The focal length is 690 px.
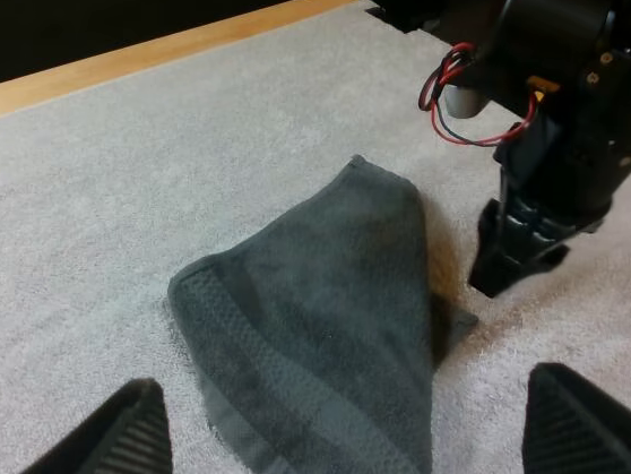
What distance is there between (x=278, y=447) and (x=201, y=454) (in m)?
0.044

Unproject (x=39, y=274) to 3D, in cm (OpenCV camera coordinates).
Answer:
(-19.5, 2.6, 49.0)

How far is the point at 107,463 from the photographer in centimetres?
8.2

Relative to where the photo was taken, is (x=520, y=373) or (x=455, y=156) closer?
(x=520, y=373)

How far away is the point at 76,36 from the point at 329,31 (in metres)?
0.312

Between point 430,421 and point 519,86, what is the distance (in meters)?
0.207

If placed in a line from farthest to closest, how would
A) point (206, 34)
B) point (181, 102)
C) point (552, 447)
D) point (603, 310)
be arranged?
point (206, 34)
point (181, 102)
point (603, 310)
point (552, 447)

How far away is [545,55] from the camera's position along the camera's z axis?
0.316 meters

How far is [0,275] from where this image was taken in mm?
486

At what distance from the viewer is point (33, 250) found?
0.505 meters

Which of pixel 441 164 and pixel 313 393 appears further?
pixel 441 164

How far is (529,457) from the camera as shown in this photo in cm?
10.2

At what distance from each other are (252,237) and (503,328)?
198mm

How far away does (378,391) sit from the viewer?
17.15 inches

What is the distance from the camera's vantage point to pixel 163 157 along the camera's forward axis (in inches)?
23.53

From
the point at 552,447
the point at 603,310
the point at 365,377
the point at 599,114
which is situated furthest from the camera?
the point at 603,310

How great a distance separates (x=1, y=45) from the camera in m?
0.787

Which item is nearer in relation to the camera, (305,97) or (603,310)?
(603,310)

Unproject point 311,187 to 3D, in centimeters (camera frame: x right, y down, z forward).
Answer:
(-0.3, -4.2, 58.4)

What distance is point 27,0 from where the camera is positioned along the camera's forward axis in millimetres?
804

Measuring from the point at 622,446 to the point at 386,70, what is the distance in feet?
2.284

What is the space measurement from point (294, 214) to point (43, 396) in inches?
9.13

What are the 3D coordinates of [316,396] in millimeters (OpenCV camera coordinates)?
(0, 100, 430)
